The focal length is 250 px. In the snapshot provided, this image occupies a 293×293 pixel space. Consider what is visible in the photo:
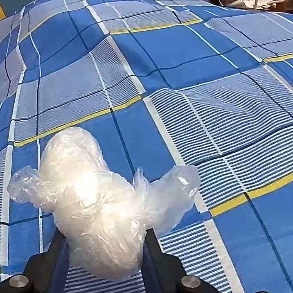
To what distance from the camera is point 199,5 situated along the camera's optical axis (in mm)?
500

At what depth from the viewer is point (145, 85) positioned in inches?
11.90

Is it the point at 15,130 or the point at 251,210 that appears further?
the point at 15,130

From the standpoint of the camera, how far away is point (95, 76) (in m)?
0.346

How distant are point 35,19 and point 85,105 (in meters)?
0.336

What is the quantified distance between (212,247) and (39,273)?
13.1cm

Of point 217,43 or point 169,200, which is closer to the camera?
point 169,200

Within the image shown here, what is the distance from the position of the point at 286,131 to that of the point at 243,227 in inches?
4.45

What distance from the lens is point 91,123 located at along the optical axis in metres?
0.278

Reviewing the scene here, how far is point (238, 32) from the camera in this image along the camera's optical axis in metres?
0.366

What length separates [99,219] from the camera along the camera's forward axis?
3.76 inches

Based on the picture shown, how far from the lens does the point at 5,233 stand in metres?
0.197

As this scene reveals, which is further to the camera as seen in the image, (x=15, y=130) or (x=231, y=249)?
(x=15, y=130)

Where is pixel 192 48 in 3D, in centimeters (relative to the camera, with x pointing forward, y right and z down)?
(34.4, 7.1, -14.2)

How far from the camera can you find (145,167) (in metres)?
0.226

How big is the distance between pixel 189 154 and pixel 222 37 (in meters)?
0.237

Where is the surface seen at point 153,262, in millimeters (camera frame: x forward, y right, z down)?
(85, 4, 42)
